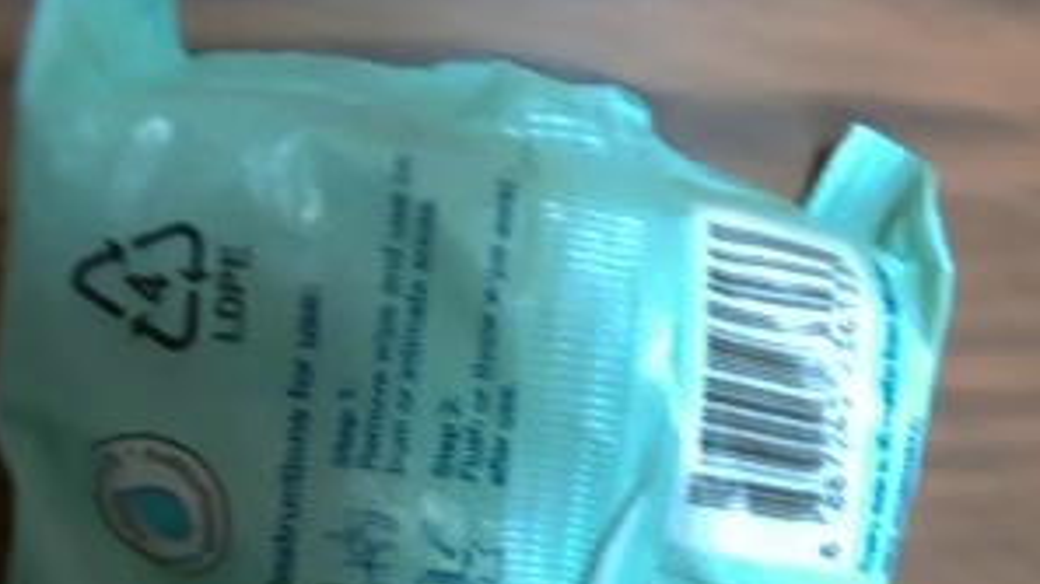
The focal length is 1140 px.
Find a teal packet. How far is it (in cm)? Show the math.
Position in the image: (460, 400)
Opposite edges: (17, 502), (888, 579)
Size in pixels = √((888 − 17)² + (579 − 502)²) = 874 px
Real size ≈ 7.1 cm
Distance = focal length × real size / size in pixels = 1140 × 7.1 / 874 = 9.3 cm
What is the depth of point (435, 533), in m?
0.087
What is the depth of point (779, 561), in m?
0.092
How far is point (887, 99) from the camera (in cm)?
11.5
